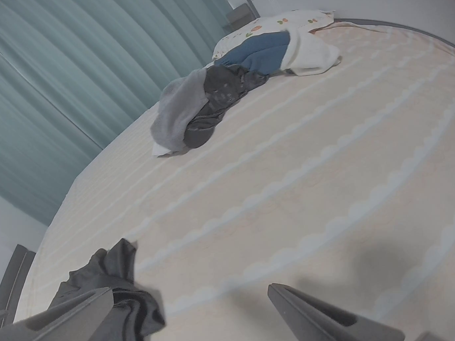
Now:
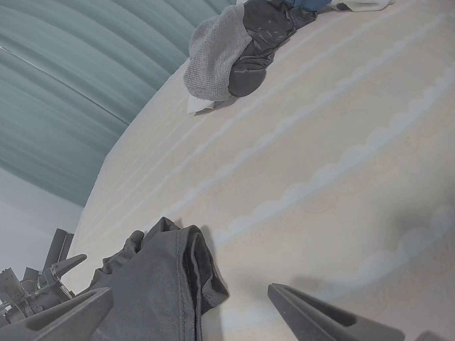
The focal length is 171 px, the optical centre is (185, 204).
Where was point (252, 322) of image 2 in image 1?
[178, 309]
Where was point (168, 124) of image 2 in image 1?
[136, 160]
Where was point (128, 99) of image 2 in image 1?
[105, 124]
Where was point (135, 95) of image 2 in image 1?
[112, 121]
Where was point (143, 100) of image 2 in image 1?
[118, 128]
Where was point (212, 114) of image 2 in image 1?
[170, 159]
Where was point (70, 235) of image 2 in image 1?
[31, 252]
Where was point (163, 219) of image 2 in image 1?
[122, 240]
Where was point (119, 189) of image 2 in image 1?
[87, 212]
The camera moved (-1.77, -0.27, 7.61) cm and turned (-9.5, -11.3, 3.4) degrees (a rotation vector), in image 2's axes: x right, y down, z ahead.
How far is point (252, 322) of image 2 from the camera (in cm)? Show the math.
Match in image 1: (178, 309)
Lens distortion: too large to triangulate
Depth by eye ≈ 10.7 cm
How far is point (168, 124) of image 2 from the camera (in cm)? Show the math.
Match in image 1: (136, 160)
Lens distortion: too large to triangulate
Depth by eye ≈ 45.2 cm
